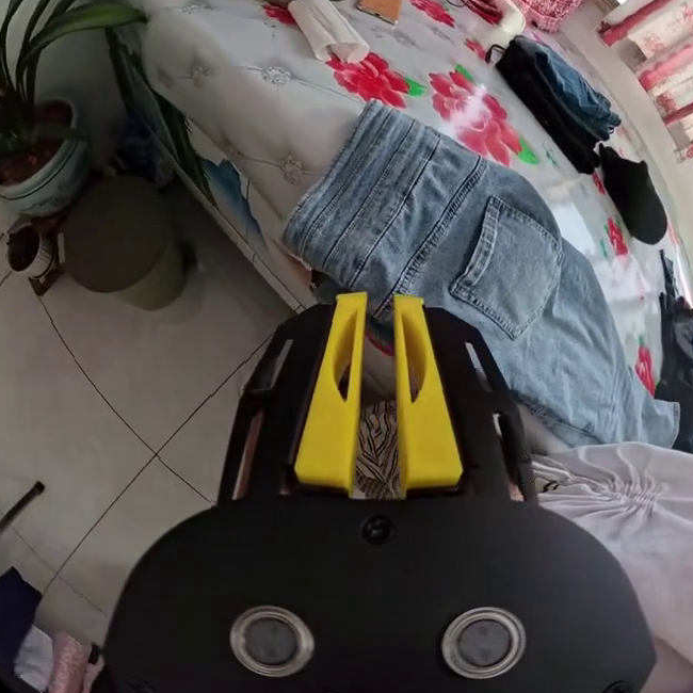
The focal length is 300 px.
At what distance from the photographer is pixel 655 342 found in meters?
0.68

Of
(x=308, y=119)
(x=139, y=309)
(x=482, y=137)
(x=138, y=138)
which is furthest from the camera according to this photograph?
(x=139, y=309)

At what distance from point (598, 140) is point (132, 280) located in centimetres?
135.9

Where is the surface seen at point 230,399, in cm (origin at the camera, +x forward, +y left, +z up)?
(111.2, 44.0, -20.7)

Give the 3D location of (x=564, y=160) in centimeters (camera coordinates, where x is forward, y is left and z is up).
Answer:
(53.1, -55.2, 46.1)

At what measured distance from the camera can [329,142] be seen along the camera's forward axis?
0.30 m

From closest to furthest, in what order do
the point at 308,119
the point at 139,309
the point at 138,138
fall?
the point at 308,119 < the point at 138,138 < the point at 139,309

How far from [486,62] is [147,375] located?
1.47 metres

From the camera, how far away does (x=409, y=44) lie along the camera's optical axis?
37.2 cm

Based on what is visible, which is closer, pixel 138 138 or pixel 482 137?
pixel 482 137

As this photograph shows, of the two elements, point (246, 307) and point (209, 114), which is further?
point (246, 307)

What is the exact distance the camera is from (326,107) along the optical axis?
301mm

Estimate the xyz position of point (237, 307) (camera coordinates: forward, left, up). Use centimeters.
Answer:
(114.5, 43.3, 14.2)

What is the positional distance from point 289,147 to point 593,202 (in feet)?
2.64

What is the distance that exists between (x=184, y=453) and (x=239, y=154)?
1.07 m

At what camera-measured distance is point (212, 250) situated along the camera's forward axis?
1.12 metres

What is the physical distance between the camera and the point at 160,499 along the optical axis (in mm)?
982

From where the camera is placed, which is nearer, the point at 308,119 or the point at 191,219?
the point at 308,119

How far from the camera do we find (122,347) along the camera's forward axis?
989 mm

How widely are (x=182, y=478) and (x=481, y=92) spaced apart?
4.911ft

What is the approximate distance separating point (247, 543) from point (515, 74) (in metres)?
0.91

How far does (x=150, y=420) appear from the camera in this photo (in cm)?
100.9

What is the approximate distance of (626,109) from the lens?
0.99 meters
